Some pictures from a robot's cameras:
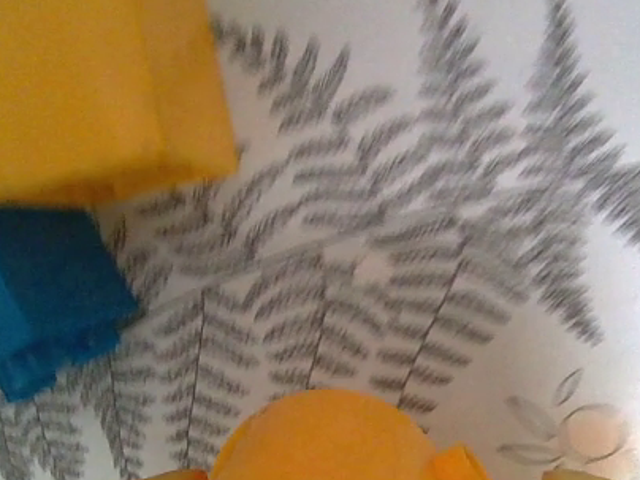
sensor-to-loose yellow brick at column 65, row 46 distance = 8.9cm.
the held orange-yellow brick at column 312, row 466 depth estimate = 7.3cm.
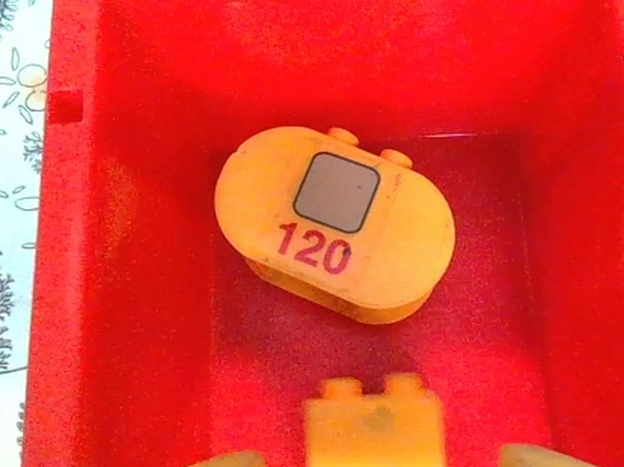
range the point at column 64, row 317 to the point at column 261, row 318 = 7.9cm.
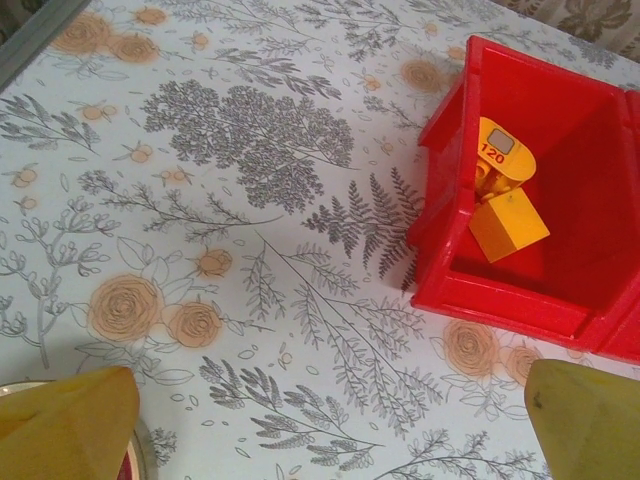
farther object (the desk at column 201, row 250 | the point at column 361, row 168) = The point at column 361, row 168.
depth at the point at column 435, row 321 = 25.9cm.
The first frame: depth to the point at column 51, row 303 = 9.9cm.
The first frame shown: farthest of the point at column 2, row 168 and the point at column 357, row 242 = The point at column 357, row 242.
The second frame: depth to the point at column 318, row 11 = 12.7cm.
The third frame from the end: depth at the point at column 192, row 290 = 12.0cm.
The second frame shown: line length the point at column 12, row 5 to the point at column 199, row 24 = 12.6cm.
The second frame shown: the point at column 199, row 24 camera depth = 12.9cm.
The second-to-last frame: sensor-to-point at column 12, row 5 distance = 21.9cm.
